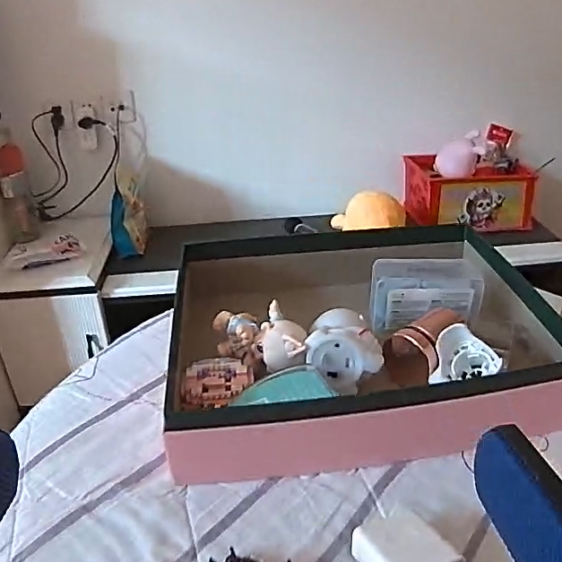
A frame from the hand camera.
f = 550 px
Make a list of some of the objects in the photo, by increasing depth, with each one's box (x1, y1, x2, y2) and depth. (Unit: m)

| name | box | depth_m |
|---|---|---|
| clear plastic container | [370, 258, 484, 338] | 0.422 |
| yellow plush toy | [331, 191, 407, 230] | 1.284 |
| red storage box | [403, 155, 538, 232] | 1.349 |
| pink and white toy | [434, 130, 489, 179] | 1.353 |

